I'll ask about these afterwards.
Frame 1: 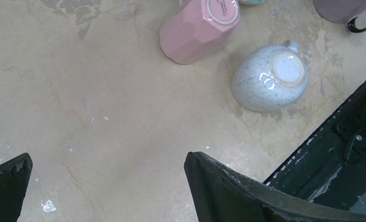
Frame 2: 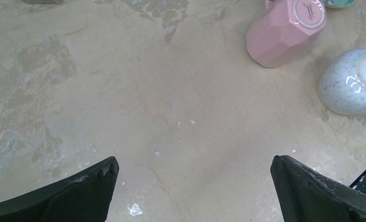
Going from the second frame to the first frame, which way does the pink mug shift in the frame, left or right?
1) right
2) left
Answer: 2
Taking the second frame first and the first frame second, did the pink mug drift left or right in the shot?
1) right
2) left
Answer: 2
